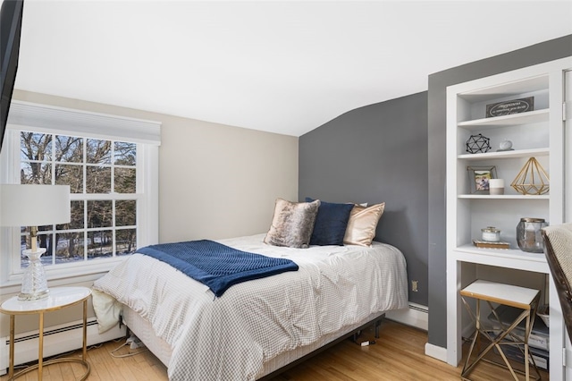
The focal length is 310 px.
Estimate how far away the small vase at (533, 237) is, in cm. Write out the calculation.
Opposite edges: (531, 217), (531, 252)
Actual size ≈ 22.8 cm
Size in pixels = 252 - 217 = 35 px
Distance = focal length × actual size / size in pixels = 310 × 22.8 / 35 = 201.9 cm
